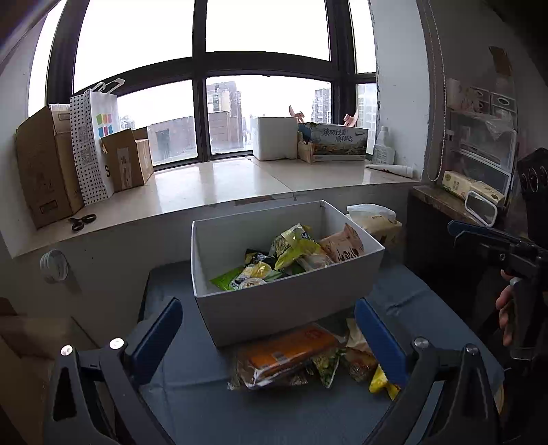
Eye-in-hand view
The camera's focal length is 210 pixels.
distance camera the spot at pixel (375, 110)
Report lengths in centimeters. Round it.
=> Roughly 76 centimeters.
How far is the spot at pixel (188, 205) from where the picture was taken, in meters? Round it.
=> Maybe 0.44 meters.
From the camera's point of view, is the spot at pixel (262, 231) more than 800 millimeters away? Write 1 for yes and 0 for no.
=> 0
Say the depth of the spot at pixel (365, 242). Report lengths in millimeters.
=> Around 341 millimeters.
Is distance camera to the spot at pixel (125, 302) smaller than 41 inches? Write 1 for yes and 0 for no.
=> 1
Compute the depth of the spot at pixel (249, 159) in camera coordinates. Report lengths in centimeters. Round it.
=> Its depth is about 85 centimeters.
